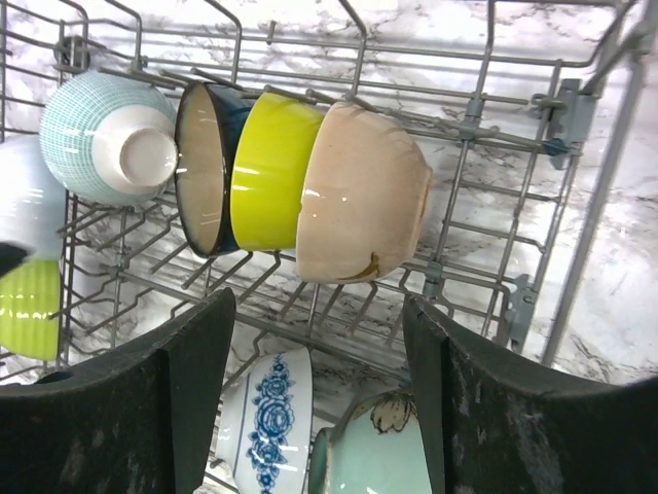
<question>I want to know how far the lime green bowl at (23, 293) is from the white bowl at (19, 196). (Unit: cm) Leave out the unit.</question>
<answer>9.5</answer>
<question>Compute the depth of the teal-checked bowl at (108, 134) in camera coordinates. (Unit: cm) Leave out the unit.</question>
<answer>29.0</answer>
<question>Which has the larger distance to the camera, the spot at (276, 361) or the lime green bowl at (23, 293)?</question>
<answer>lime green bowl at (23, 293)</answer>
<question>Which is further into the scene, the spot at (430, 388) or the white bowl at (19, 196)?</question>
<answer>white bowl at (19, 196)</answer>
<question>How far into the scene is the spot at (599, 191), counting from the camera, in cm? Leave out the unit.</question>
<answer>28.3</answer>
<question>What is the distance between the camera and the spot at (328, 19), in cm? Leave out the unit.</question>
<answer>34.4</answer>
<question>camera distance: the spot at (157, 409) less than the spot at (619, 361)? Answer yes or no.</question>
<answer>yes</answer>
